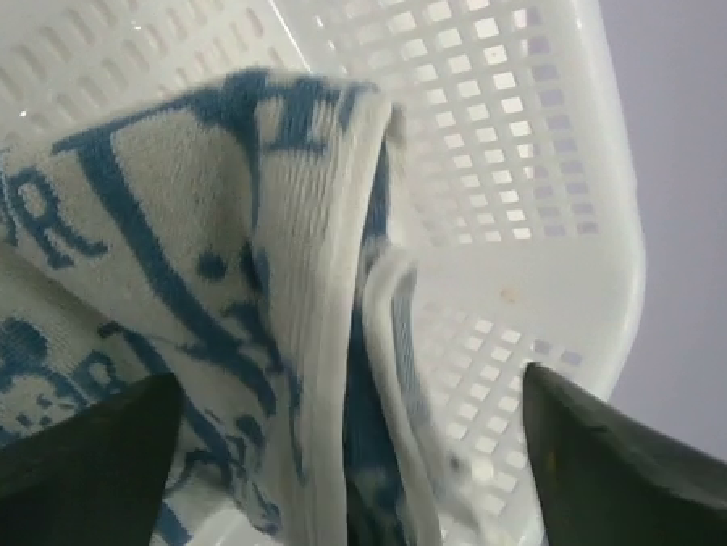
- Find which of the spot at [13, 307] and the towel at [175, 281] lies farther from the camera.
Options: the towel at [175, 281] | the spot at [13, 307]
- the spot at [13, 307]
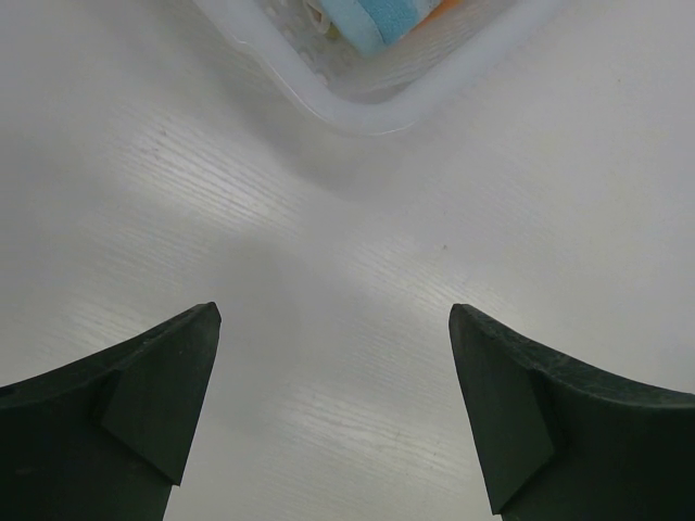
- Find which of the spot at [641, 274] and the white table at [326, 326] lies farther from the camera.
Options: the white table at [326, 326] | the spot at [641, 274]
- the spot at [641, 274]
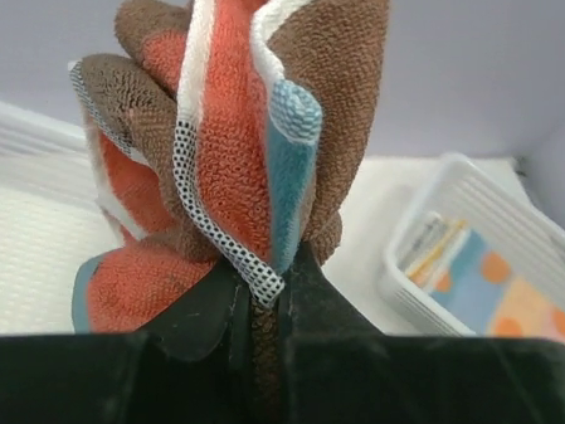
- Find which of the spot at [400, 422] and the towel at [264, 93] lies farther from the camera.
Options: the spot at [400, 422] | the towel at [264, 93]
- the towel at [264, 93]
